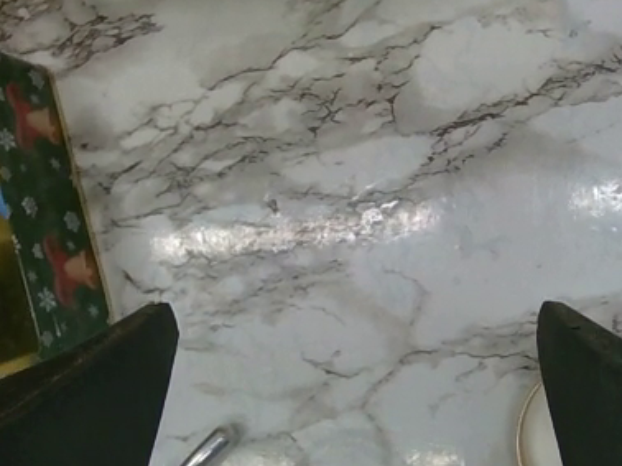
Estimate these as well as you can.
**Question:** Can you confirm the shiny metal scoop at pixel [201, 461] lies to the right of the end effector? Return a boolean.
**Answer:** false

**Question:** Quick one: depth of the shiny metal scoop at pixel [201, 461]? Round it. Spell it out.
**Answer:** thirty-two centimetres

